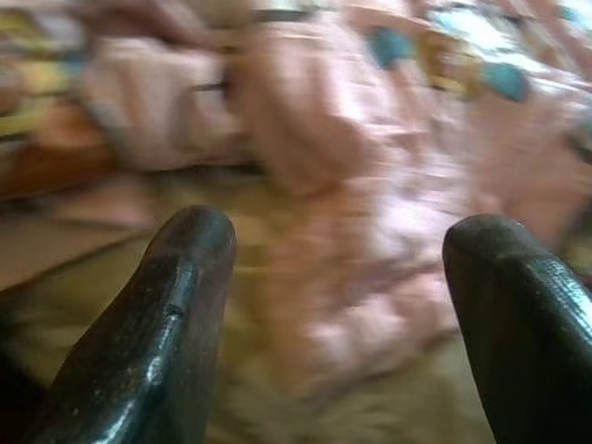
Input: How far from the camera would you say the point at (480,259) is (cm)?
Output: About 8.4 cm.
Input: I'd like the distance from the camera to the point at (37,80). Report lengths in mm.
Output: About 264 mm.
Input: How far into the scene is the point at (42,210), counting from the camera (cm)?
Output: About 29.6 cm.
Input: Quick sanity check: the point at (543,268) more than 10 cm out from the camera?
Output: Nope.
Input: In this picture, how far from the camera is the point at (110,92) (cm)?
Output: About 28.5 cm.
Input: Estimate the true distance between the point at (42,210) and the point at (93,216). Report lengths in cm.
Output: About 3.1 cm.
